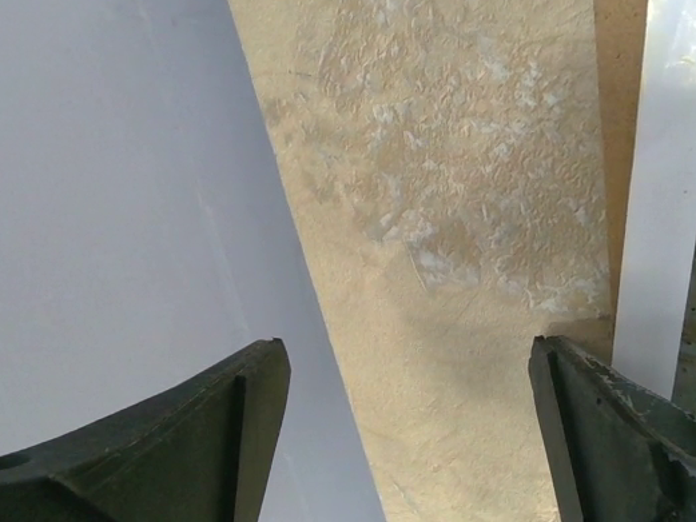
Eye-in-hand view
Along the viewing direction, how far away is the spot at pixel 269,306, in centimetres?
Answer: Roughly 23.6 centimetres.
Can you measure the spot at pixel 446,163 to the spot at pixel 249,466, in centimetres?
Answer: They're about 8.6 centimetres apart.
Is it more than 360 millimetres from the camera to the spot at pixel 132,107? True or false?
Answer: False.
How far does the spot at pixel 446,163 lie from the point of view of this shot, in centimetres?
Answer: I'd estimate 14.9 centimetres.
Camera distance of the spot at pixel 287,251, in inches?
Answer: Roughly 8.8 inches.
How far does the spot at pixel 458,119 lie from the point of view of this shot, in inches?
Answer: 5.6 inches or so.
